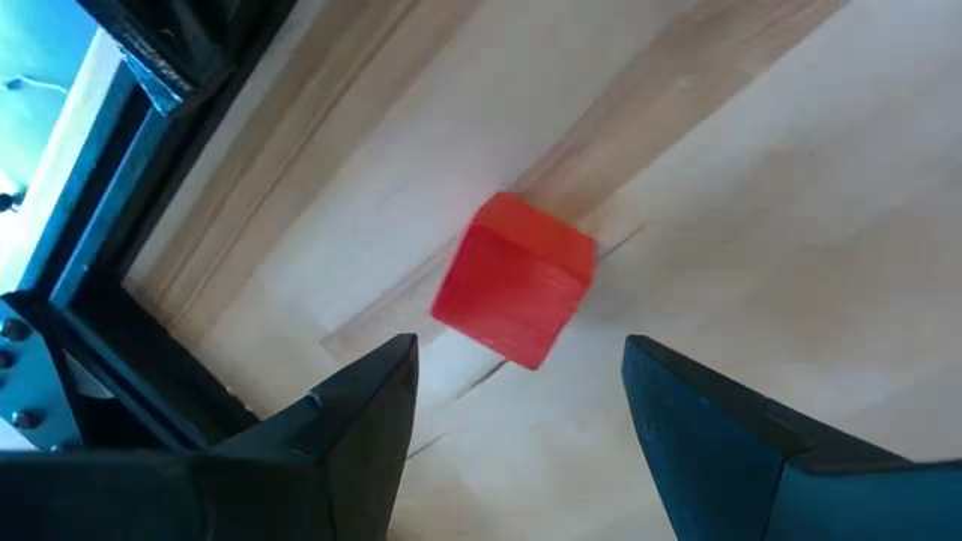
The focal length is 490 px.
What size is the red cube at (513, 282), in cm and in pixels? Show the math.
Real span ≈ 3.7 cm
Opposite edges: (481, 342), (550, 217)
Span in pixels = √((550 - 481)² + (342 - 217)²) = 143 px
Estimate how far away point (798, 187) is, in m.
0.114
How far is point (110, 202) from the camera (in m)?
0.148
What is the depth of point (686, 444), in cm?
8.1
